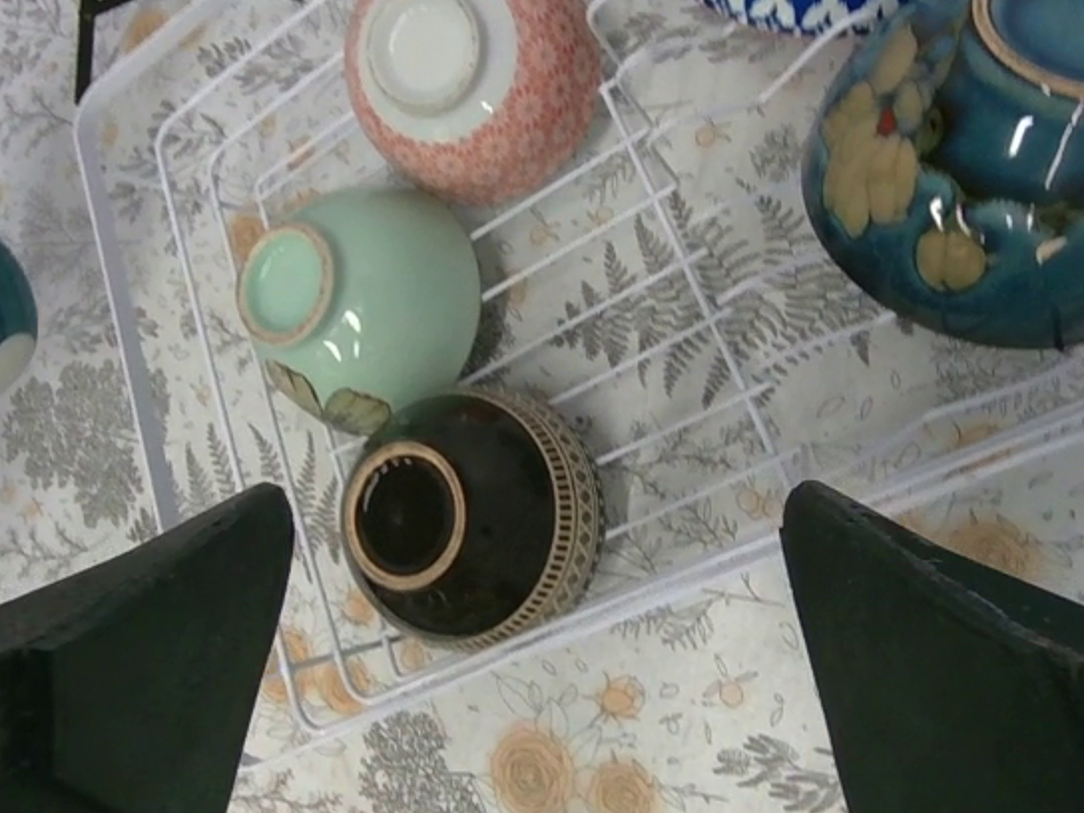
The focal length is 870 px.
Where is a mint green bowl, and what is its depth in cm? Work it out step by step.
Location: (359, 281)
Endpoints: (261, 362), (469, 244)
Span in the image = sqrt((469 - 261)**2 + (362 - 244)**2) = 239 px
Physical span ~ 10.4 cm
Depth = focal length * physical span / span in the image = 870 * 10.4 / 239 = 37.9 cm
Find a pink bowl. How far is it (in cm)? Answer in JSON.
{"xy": [471, 48], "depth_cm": 32.8}
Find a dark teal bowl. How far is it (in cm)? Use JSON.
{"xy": [1033, 136], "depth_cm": 21.4}
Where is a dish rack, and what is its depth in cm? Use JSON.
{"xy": [740, 381], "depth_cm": 35.3}
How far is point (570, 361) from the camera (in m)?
0.394
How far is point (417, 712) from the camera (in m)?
0.403
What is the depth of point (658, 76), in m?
0.395
